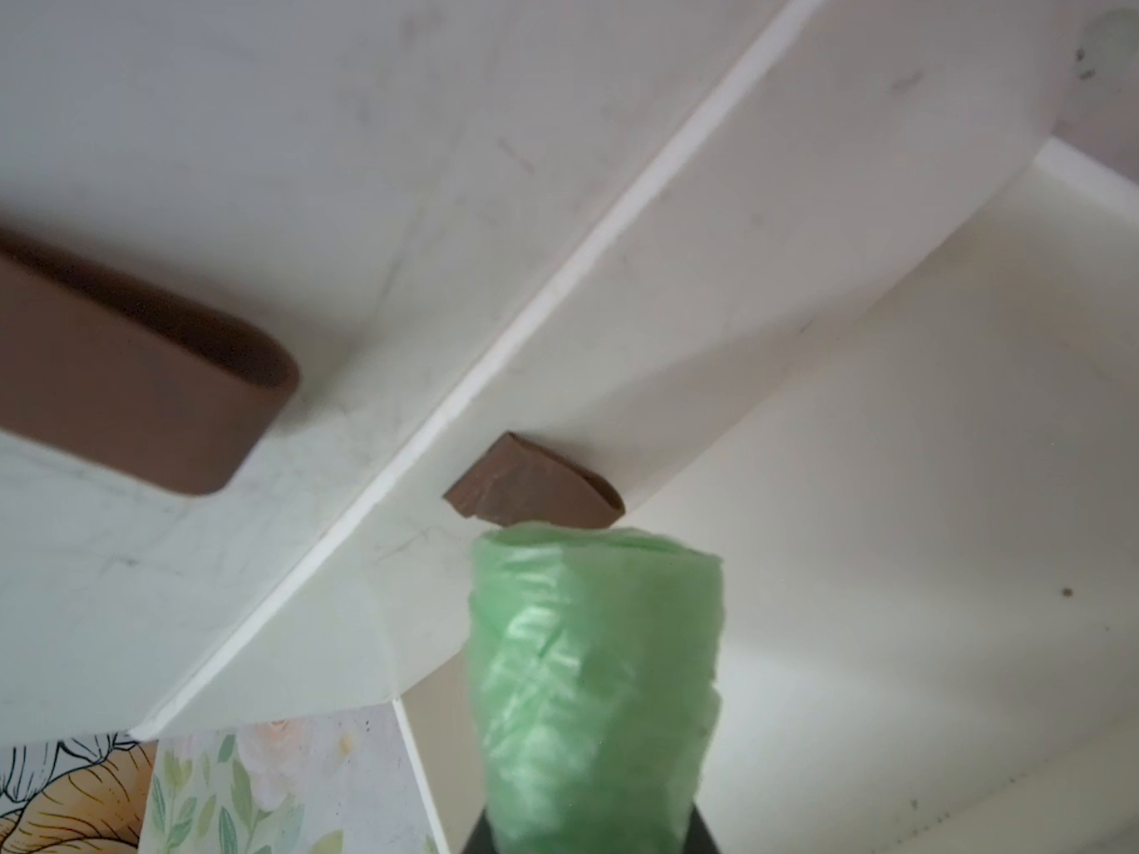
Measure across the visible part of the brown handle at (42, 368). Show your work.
Real size ≈ 1.9 cm
Endpoints: (15, 434), (88, 261)
Size in the image = sqrt((88 - 15)^2 + (434 - 261)^2) = 188 px
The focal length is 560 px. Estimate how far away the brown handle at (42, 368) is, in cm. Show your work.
Depth = focal length * real size / size in the image = 560 * 1.9 / 188 = 5.7 cm
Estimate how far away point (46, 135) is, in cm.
4.9
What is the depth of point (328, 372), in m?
0.08
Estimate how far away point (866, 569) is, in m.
0.19
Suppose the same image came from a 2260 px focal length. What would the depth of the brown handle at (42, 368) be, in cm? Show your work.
Depth = focal length * real size / size in the image = 2260 * 1.9 / 188 = 22.8 cm
